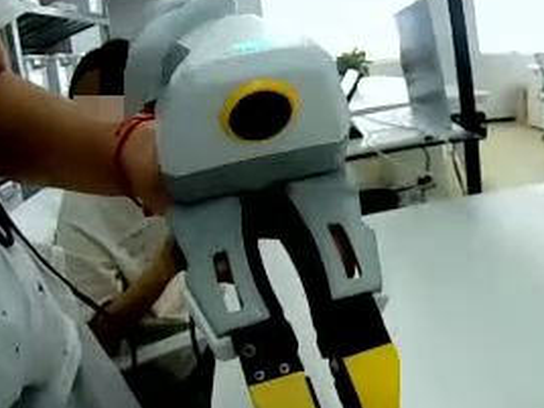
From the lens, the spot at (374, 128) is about 84.8cm away.
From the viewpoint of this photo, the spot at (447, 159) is 103.5cm away.
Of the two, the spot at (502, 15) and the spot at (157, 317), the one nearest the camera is the spot at (157, 317).
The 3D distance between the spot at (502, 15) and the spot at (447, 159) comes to 405.9cm.
